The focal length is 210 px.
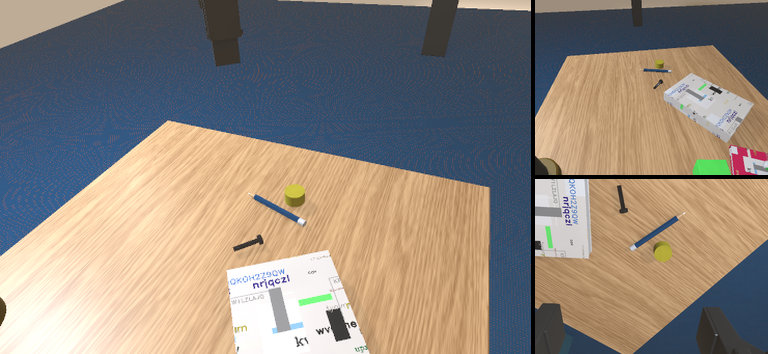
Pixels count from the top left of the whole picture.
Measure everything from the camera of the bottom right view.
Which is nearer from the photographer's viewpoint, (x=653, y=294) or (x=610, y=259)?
(x=610, y=259)

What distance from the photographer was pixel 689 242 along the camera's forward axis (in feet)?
1.359

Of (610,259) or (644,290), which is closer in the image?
(610,259)

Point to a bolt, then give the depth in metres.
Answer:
(622, 200), 0.356 metres

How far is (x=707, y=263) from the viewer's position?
1.442 feet

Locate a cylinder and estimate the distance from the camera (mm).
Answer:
(662, 251), 396 mm

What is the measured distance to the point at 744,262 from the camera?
4.726 feet

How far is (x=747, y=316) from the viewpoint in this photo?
168.0 cm

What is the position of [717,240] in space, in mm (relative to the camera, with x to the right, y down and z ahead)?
(127, -51, 416)

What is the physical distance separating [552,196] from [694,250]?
10.81 inches

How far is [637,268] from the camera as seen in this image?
1.426 feet

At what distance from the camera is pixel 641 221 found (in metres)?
0.387

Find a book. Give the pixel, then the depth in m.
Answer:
(537,217), 0.339 m

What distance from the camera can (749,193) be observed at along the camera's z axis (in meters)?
0.378

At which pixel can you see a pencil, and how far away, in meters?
(656,232), 0.389 meters

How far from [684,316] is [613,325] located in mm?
1210

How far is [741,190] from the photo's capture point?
14.75 inches

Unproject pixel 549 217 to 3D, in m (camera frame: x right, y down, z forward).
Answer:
(-0.169, -0.082, 0.340)

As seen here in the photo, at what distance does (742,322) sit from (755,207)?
4.969ft

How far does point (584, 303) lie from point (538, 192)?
25.1 centimetres
